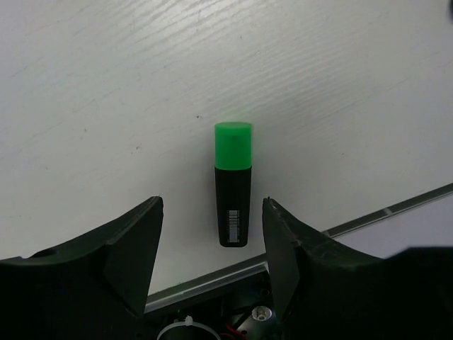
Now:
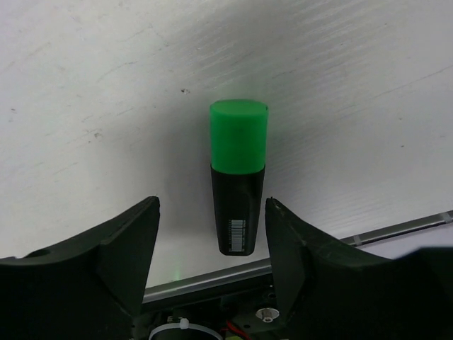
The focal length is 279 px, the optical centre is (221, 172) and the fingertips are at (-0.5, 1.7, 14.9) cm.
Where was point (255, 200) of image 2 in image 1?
[245, 192]
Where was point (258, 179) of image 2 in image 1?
[248, 175]
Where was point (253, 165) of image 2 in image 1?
[243, 163]
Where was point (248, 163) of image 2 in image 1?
[240, 161]
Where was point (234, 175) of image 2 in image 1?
[230, 171]
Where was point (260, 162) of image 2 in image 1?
[248, 162]
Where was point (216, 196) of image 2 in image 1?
[218, 190]
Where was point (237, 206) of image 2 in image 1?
[233, 198]
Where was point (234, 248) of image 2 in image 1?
[231, 238]
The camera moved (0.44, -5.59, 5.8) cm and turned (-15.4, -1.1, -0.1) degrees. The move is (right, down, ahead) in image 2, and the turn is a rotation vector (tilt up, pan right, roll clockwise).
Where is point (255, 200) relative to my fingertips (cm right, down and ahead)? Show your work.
Match in image 1: (245, 192)
Lens distortion: small
With the camera's turn undone = (245, 192) rotated by (15.4, 1.1, 0.1) degrees = (251, 116)
Disparity in y = 116 - 200 = -84 px
Pixels from centre = 116 - 172 = -56 px
Depth = (focal length × move down - pixels from centre × move ahead) / disparity = (279 × (-5.59) - (-56) × 5.8) / (-84) = (-1559.61 - (-324.8)) / (-84) = -1234.81 / (-84) = 14.7 cm
Right of the camera = (x - centre x) × depth / focal length = (255 - 221) × 14.7 / 279 = 1.8 cm
Down from the camera = (y - centre y) × depth / focal length = (200 - 172) × 14.7 / 279 = 1.5 cm
Offset = (right, down, depth) - fingertips = (1.8, 1.5, 14.7) - (-0.5, 1.7, 14.9) = (2.3, -0.2, -0.2) cm
Between the fingers? maybe
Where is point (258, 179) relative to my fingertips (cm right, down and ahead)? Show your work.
Match in image 1: (248, 175)
Lens distortion: small
With the camera's turn undone = (248, 175) rotated by (15.4, 1.1, 0.1) degrees = (255, 98)
Disparity in y = 98 - 179 = -81 px
Pixels from centre = 98 - 172 = -74 px
Depth = (focal length × move down - pixels from centre × move ahead) / disparity = (279 × (-5.59) - (-74) × 5.8) / (-81) = (-1559.61 - (-429.2)) / (-81) = -1130.41 / (-81) = 14.0 cm
Right of the camera = (x - centre x) × depth / focal length = (258 - 221) × 14.0 / 279 = 1.9 cm
Down from the camera = (y - centre y) × depth / focal length = (179 - 172) × 14.0 / 279 = 0.4 cm
Offset = (right, down, depth) - fingertips = (1.9, 0.4, 14.0) - (-0.5, 1.7, 14.9) = (2.4, -1.3, -0.9) cm
Between the fingers? maybe
